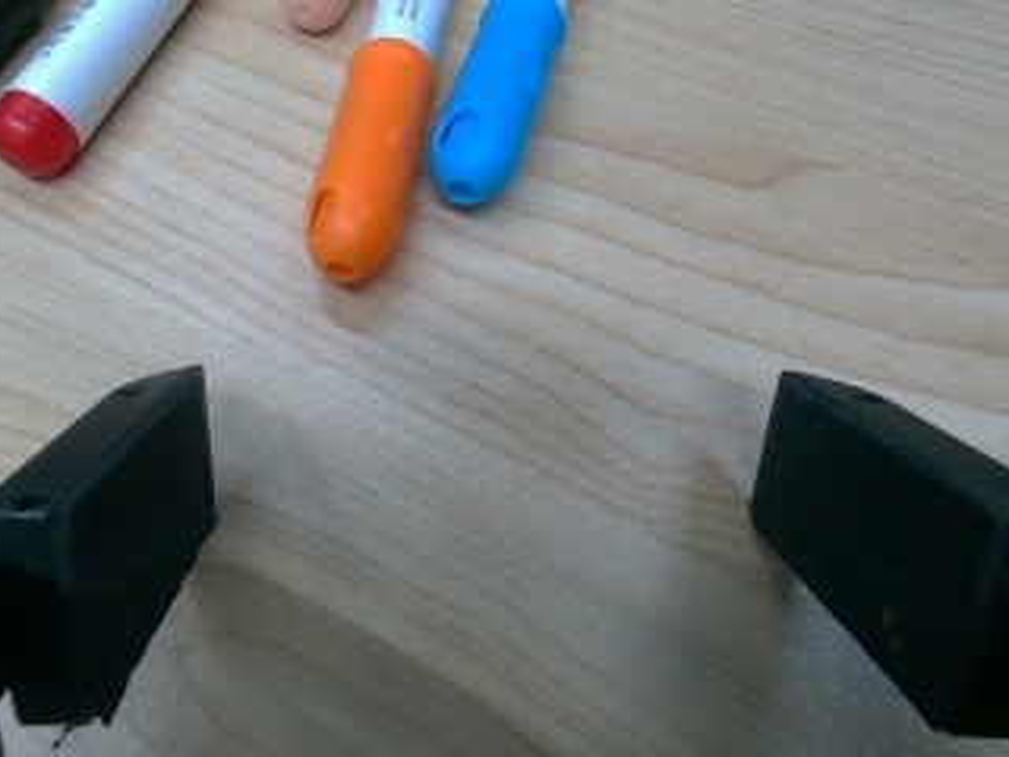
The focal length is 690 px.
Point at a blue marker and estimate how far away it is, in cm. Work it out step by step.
Pixel: (484, 130)
Edge pixels: (458, 81), (534, 111)
Apparent span = √((534 - 458)² + (111 - 81)²) = 82 px
Physical span ≈ 1.5 cm
Distance from the camera = focal length · physical span / apparent span = 690 · 1.5 / 82 = 12.6 cm
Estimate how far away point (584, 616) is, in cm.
9.6
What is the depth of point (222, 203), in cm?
13.0
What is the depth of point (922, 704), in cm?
6.5
